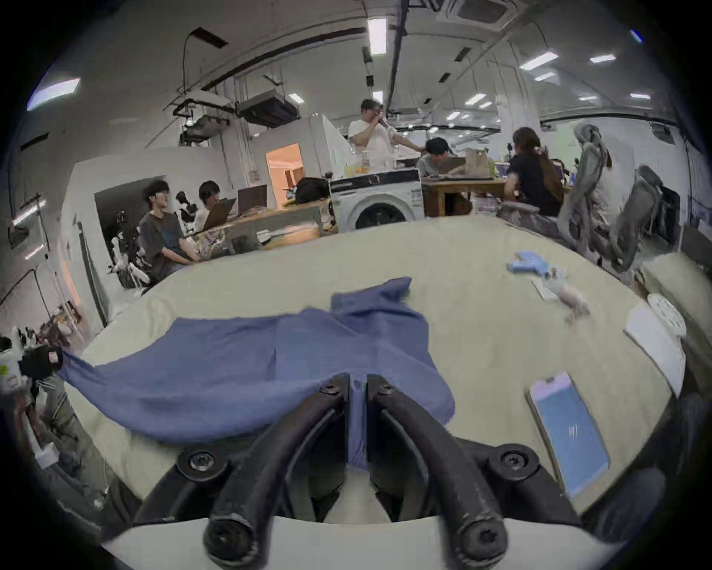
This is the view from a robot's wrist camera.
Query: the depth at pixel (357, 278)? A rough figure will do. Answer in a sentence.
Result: The photo places pixel (357, 278) at a depth of 21 inches.
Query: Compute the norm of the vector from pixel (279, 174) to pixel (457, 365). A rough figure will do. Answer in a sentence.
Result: The distance of pixel (279, 174) from pixel (457, 365) is about 269 inches.
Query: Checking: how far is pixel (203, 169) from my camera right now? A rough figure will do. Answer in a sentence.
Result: The distance between the camera and pixel (203, 169) comes out to 163 inches.
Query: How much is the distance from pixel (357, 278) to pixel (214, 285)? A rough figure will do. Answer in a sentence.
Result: The straight-line distance between pixel (357, 278) and pixel (214, 285) is 22 inches.
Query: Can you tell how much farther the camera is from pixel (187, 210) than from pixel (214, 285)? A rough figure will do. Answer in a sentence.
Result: From the viewpoint, pixel (187, 210) is farther than pixel (214, 285) by approximately 83 inches.
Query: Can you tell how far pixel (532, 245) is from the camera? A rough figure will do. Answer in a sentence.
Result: The camera is separated from pixel (532, 245) by 20 inches.
